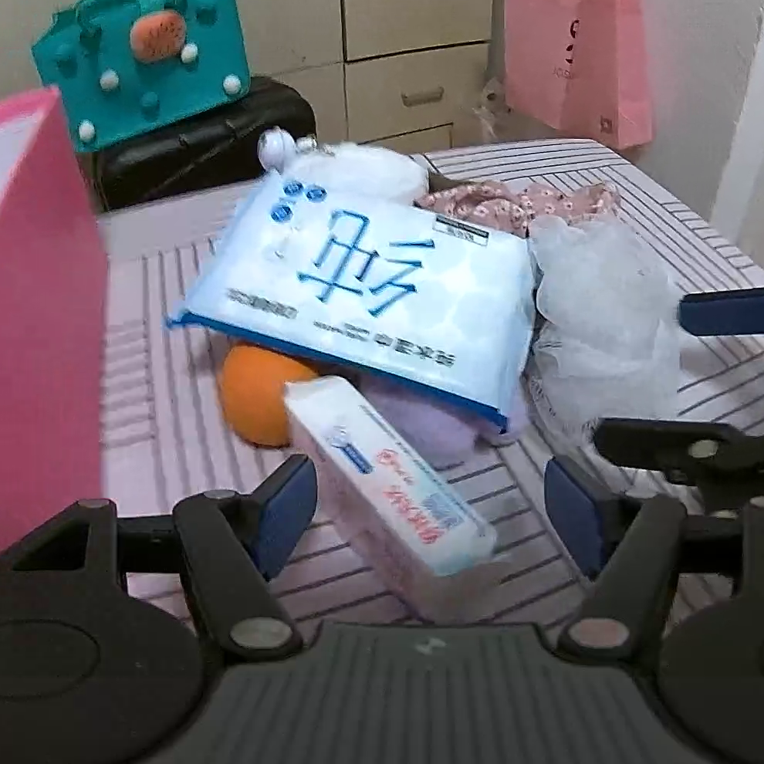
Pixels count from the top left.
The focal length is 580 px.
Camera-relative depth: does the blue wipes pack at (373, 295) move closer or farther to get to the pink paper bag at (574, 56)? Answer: farther
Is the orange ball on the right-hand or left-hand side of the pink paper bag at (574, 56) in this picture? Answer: left
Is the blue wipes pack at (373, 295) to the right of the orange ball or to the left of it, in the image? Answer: right
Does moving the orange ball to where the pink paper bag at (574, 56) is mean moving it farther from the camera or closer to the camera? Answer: farther
